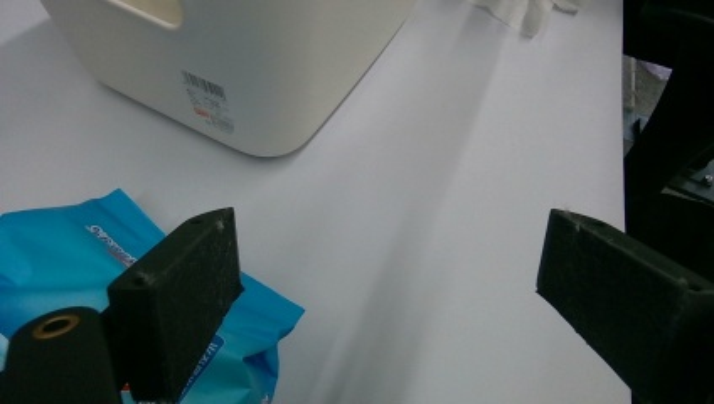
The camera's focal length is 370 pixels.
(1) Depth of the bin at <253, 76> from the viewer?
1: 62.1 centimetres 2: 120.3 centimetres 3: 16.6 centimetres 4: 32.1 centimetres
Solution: 3: 16.6 centimetres
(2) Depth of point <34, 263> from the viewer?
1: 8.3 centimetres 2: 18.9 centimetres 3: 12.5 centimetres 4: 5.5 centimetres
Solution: 3: 12.5 centimetres
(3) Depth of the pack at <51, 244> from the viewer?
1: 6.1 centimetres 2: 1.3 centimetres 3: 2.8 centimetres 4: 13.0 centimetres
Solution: 4: 13.0 centimetres
